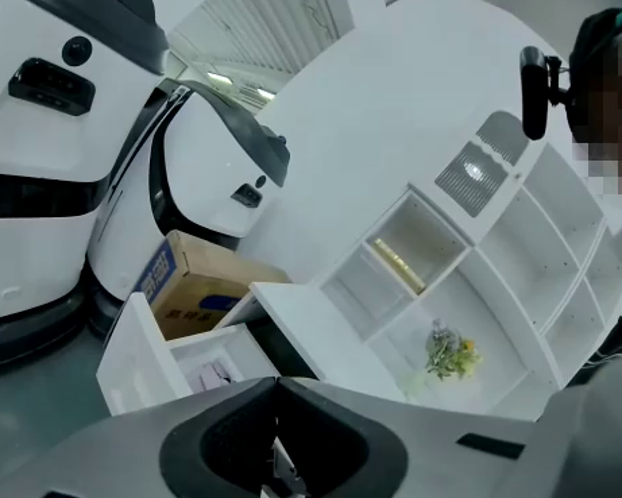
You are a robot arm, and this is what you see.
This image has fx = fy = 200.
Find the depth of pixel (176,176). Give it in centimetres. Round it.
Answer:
Close to 55 centimetres.
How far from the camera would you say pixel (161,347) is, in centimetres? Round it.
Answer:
15 centimetres or so.
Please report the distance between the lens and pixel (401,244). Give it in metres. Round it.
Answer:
Around 0.90 metres.
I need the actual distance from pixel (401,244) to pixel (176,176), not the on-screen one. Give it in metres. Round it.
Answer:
0.91 metres
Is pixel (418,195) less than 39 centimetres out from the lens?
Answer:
no
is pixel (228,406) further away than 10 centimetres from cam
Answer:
no
